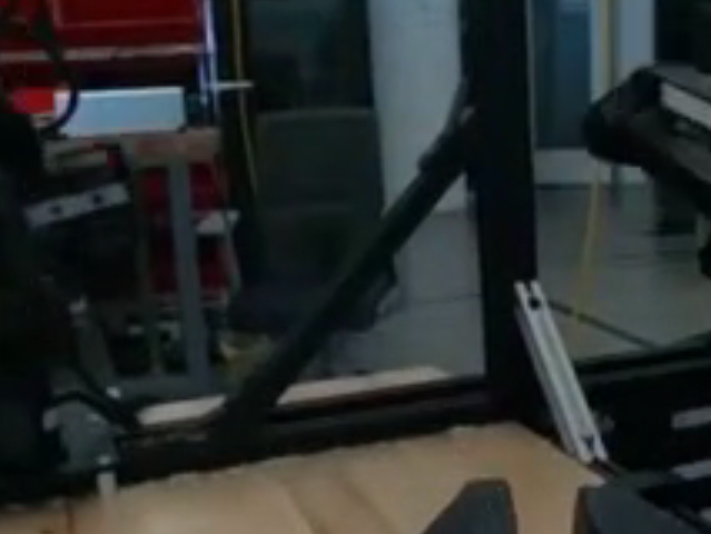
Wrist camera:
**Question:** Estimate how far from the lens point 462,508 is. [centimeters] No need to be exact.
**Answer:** I'd estimate 10 centimeters.

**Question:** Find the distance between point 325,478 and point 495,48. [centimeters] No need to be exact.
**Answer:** About 33 centimeters, straight-line.

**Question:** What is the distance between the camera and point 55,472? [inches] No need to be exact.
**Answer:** I'd estimate 30 inches.

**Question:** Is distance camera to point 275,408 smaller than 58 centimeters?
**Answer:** No.

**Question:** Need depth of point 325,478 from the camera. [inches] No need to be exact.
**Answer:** I'd estimate 29 inches.

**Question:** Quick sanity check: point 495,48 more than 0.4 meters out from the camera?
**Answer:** Yes.

